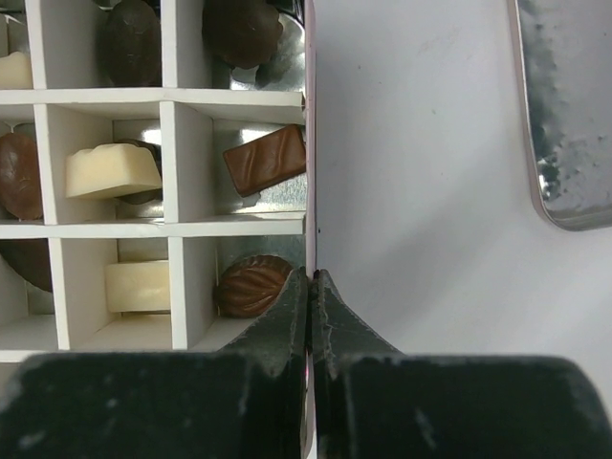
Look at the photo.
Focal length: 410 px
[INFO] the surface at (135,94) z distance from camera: 13.7 cm
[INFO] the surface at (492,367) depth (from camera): 3.3 cm
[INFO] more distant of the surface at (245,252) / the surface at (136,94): The surface at (245,252)
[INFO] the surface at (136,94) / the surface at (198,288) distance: 7.1 cm
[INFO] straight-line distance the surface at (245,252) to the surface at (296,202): 3.1 cm
